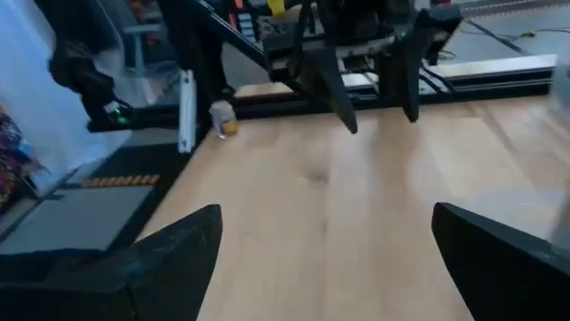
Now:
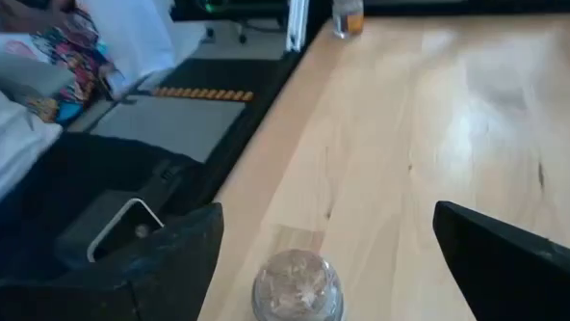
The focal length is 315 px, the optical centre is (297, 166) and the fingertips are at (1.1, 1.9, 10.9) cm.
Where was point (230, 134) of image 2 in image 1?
[135, 217]
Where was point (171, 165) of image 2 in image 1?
[72, 258]
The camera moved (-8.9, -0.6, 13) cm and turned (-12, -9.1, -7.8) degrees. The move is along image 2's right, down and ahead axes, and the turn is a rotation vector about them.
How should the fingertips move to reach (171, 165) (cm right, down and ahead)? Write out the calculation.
Match in image 1: (72, 258)
Lens distortion: small, but there's too little parallax to triangulate reliably
Depth ≈ 22.8 cm
Right of the camera = (x − centre x) × depth / focal length = (171 − 297) × 22.8 / 315 = -9.1 cm
Down from the camera = (y − centre y) × depth / focal length = (165 − 166) × 22.8 / 315 = -0.1 cm
From the fingertips = (right, down, depth) − fingertips = (-9.1, -0.1, 22.8) − (1.1, 1.9, 10.9) = (-10.2, -2.0, 11.9) cm
Between the fingers? no
